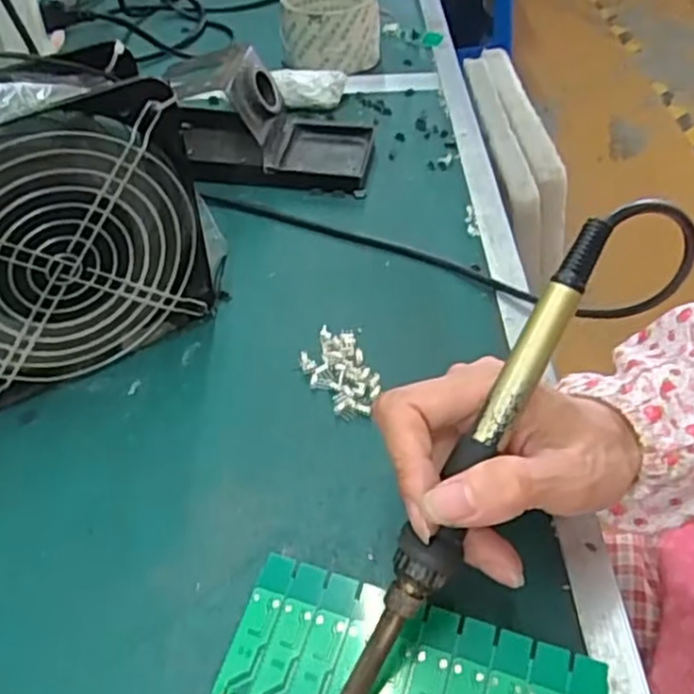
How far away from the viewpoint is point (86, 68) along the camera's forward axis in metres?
0.337

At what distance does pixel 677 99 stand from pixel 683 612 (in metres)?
2.166

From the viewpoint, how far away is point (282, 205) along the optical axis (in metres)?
0.502

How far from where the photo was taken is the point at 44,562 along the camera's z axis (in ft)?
1.034

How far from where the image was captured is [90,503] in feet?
1.110

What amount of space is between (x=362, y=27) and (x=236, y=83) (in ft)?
0.591

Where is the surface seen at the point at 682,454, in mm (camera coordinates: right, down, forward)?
(135, 43, 297)

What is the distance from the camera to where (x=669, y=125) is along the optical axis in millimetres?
2106

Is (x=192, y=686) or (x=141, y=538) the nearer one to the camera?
(x=192, y=686)

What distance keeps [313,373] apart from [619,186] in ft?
5.963

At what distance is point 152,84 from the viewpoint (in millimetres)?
316

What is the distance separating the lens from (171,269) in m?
0.382

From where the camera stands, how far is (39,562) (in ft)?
1.034

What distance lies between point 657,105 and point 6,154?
7.407 ft

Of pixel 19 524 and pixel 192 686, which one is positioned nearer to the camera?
pixel 192 686

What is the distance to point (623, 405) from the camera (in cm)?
30.3

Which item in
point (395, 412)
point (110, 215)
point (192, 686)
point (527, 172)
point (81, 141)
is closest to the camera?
point (395, 412)

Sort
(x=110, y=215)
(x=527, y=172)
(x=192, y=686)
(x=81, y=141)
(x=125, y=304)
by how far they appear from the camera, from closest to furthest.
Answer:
(x=192, y=686) < (x=81, y=141) < (x=110, y=215) < (x=125, y=304) < (x=527, y=172)

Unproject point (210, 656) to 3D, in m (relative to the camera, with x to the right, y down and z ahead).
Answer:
(-0.056, 0.125, 0.287)

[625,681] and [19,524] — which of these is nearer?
[625,681]

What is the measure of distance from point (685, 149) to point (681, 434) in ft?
6.416

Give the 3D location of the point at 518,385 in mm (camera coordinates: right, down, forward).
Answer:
(58, 13, 250)

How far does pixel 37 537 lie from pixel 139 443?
0.065 m
